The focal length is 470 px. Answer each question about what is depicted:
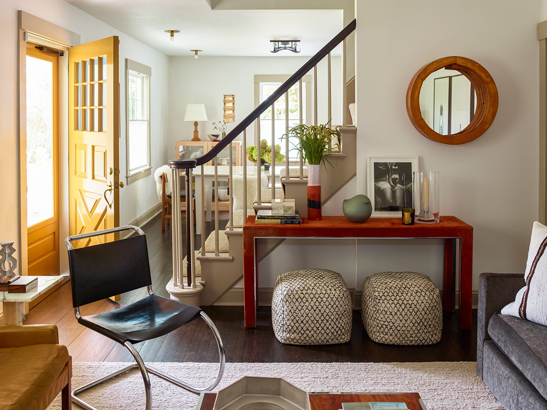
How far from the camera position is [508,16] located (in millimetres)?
3154

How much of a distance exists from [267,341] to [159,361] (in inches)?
25.5

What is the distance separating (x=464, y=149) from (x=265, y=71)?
524 cm

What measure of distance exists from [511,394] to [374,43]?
230 cm

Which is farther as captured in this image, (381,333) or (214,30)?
(214,30)

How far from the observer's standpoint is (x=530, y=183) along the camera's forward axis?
329cm

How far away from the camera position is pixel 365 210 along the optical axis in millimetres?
3018

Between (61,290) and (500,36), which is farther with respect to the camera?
(61,290)

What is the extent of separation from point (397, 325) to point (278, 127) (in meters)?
5.81

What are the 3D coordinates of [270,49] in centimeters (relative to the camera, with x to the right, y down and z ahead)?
(-5, -231, 694)

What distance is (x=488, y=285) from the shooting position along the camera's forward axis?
220cm

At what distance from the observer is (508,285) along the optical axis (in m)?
2.19

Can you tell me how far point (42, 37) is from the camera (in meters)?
3.50

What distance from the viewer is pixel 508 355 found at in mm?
1974

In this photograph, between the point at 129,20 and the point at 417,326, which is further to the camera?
the point at 129,20

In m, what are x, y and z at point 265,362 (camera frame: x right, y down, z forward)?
(-0.04, 0.87, 2.58)

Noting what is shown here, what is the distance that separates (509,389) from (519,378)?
11cm

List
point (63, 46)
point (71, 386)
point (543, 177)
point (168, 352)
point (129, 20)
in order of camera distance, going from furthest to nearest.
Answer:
1. point (129, 20)
2. point (63, 46)
3. point (543, 177)
4. point (168, 352)
5. point (71, 386)

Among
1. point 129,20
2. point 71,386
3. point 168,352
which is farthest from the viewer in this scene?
point 129,20

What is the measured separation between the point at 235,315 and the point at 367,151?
1.48 metres

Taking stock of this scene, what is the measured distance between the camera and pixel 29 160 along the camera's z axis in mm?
3701

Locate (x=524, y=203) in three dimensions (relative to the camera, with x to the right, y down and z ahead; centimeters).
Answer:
(177, -1, 330)

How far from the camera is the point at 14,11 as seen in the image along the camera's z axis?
3.17 meters
